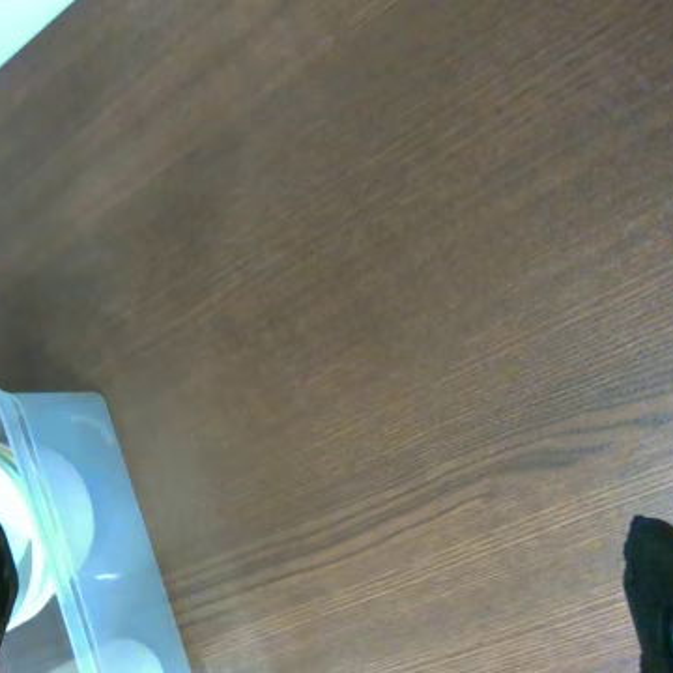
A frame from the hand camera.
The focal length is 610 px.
Align with the container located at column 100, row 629: left or right?
Answer: left
Teleop check — nudging the hand 0.08 m forward, would it still be short of the container? Reply YES or NO.
Answer: YES
how far up or down should you move the gripper, in its own frame, to line up on the container?
Answer: 0.208 m down
